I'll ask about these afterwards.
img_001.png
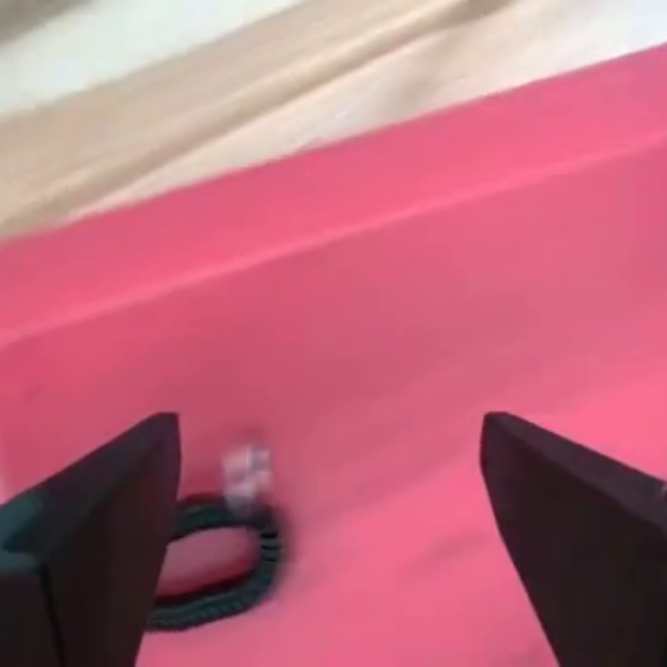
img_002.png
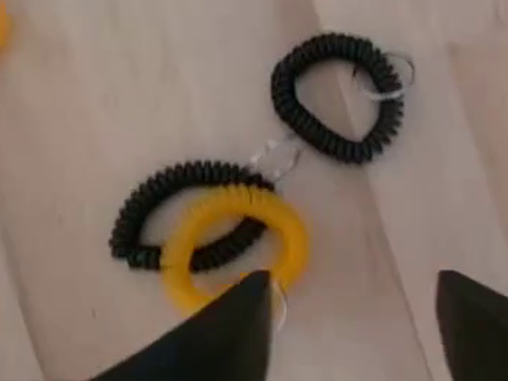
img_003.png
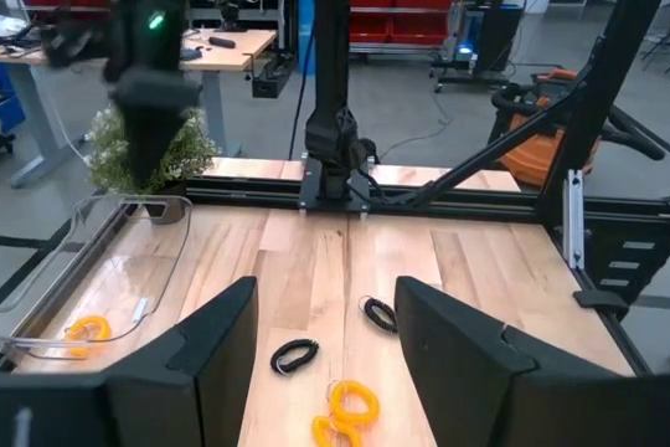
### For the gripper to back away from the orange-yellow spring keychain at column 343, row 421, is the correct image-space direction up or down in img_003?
Up.

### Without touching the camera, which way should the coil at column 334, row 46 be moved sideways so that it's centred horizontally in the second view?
Left.

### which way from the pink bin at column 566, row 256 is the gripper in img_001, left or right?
Left.

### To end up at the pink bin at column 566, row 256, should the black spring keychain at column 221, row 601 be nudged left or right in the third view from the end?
Right.

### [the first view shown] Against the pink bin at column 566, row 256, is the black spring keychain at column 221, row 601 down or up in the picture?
Down.

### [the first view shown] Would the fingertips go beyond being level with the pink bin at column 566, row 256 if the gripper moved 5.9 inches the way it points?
Yes.

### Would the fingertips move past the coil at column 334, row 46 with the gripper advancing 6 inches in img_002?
Yes.

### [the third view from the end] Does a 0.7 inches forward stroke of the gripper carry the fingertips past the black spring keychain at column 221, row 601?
No.

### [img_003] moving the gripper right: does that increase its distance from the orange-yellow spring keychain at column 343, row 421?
No.

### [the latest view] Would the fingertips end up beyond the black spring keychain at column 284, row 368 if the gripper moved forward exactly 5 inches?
No.

